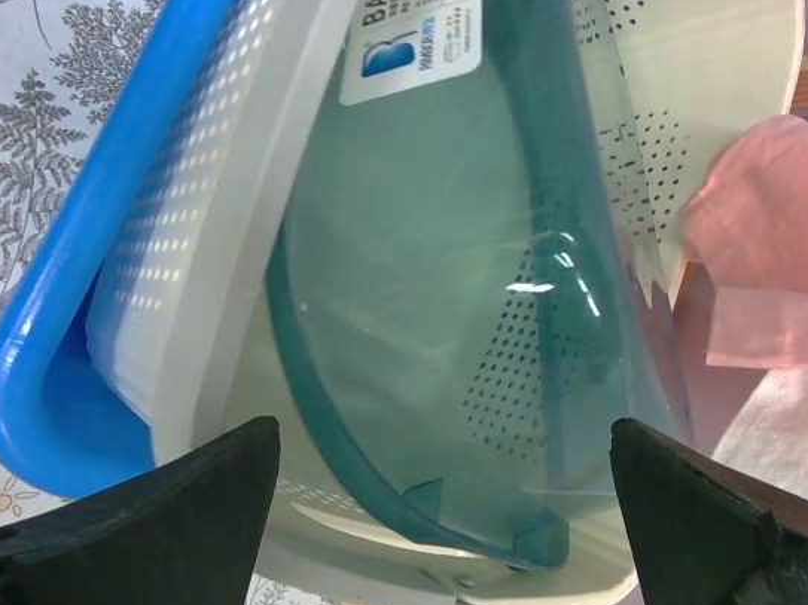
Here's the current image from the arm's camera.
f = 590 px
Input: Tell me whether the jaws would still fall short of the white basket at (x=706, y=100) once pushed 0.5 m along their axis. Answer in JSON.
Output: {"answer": false}
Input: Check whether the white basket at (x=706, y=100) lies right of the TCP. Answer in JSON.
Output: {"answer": true}
